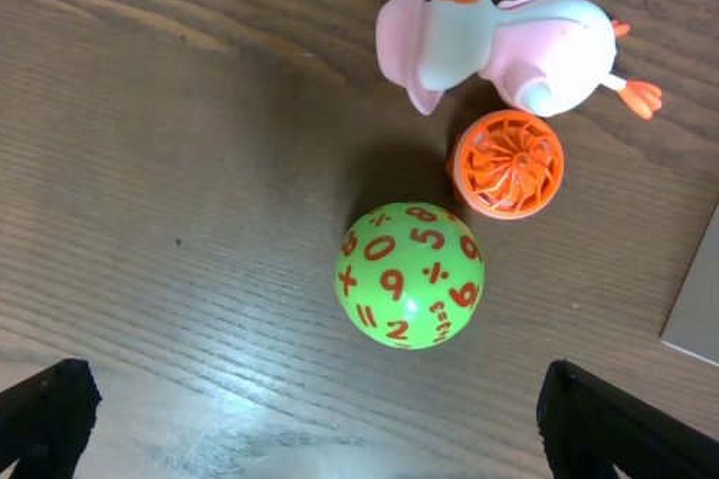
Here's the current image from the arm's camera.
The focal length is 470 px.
[request] If a crop box centered on the ball at <409, 282> were slid until it was centered on the pink-white duck toy at <532, 42>, would it slide left or right?
[reply] right
[request] Sweeping the gripper from the image's right edge toward its left edge, which object does it meet first, the ball at <409, 282> or the pink-white duck toy at <532, 42>?
[reply] the pink-white duck toy
